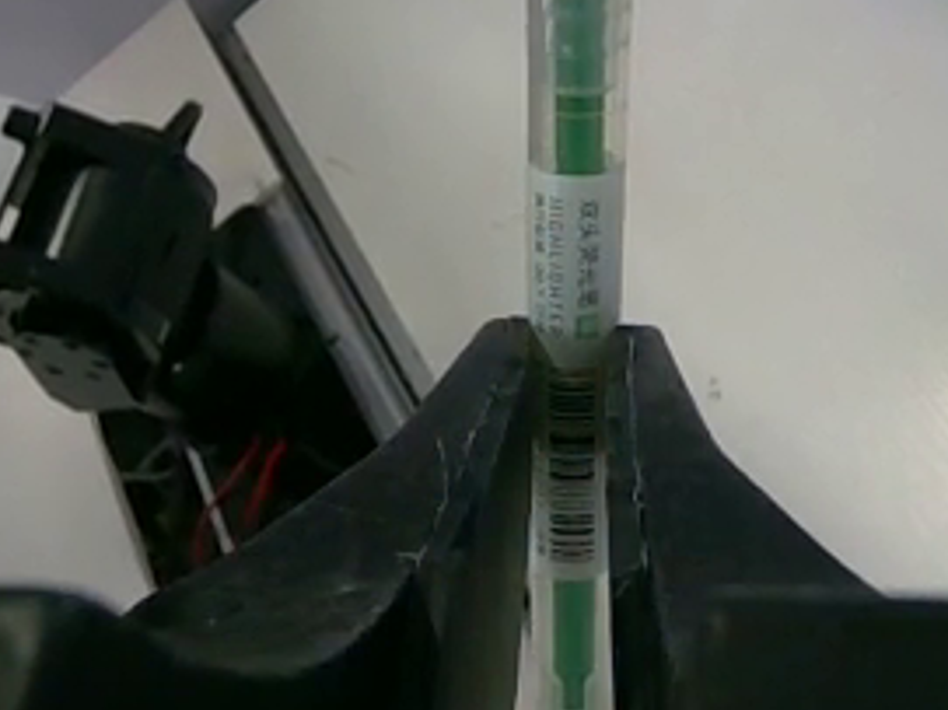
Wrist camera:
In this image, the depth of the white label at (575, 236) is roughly 0.13 m.
